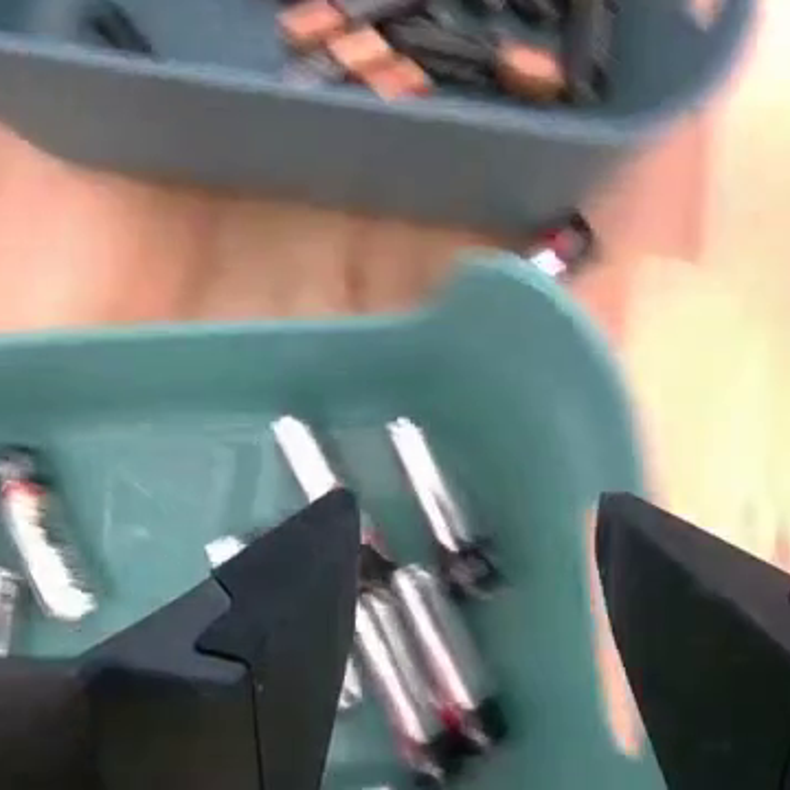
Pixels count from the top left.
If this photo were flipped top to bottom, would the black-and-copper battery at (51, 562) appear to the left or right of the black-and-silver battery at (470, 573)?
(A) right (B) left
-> B
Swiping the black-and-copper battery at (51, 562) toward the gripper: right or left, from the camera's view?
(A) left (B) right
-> B
